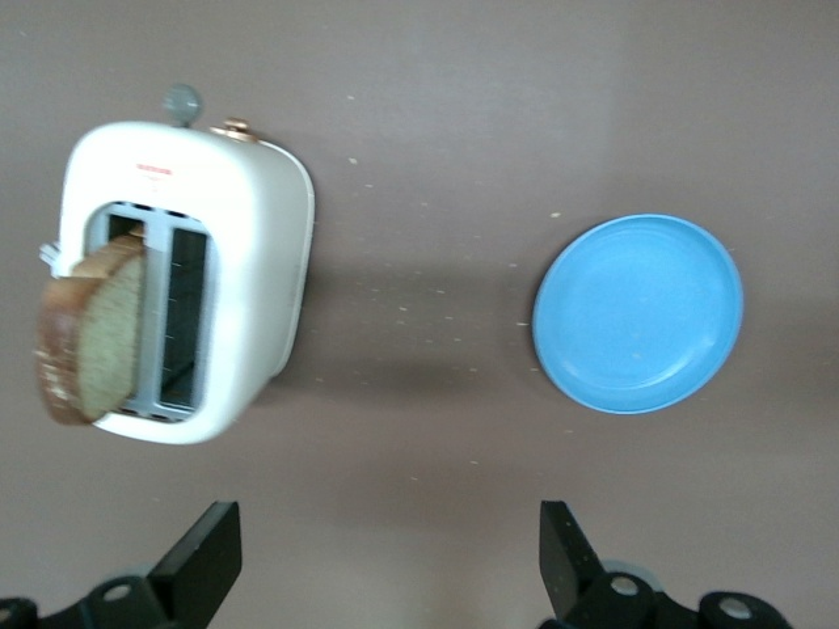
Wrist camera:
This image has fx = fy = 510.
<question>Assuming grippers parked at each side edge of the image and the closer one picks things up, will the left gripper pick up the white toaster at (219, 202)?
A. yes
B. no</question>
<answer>A</answer>
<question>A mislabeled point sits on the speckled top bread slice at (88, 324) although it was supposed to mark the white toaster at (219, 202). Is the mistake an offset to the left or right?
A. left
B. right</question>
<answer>A</answer>
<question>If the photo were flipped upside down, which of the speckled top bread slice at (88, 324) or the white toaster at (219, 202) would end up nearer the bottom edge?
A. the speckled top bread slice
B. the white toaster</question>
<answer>B</answer>
